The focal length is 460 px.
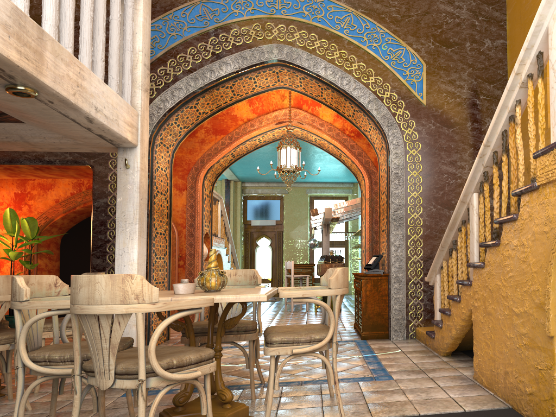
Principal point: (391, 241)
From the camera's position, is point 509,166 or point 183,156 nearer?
point 509,166

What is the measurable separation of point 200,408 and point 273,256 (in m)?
14.8

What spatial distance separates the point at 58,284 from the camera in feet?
11.4

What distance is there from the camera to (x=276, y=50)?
23.4 ft

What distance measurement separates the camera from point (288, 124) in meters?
9.47

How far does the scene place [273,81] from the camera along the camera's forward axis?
26.0ft

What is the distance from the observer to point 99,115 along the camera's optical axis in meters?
3.95

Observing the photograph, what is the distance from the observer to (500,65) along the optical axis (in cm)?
782

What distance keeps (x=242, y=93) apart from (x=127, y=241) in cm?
403

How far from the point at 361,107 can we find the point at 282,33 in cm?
167

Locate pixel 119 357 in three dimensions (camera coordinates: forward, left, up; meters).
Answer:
(2.81, 1.63, -0.70)

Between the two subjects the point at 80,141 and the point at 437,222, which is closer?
the point at 80,141

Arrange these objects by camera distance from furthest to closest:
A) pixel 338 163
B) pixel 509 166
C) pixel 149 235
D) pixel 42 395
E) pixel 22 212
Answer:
pixel 338 163
pixel 22 212
pixel 509 166
pixel 149 235
pixel 42 395

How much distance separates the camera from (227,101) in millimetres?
7885

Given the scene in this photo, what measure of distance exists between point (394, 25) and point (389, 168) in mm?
2348

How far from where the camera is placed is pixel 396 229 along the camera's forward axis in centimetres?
728

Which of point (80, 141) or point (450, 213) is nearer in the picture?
point (80, 141)

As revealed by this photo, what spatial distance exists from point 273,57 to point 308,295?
197 inches

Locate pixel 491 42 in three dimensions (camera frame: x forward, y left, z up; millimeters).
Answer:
(7815, -1659, 3372)

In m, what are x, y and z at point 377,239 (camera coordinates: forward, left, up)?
(10.55, 0.27, 0.06)

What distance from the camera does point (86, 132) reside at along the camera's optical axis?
4257mm

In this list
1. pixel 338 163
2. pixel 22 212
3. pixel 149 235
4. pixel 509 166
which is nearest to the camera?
pixel 149 235

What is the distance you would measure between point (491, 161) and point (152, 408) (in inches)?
135
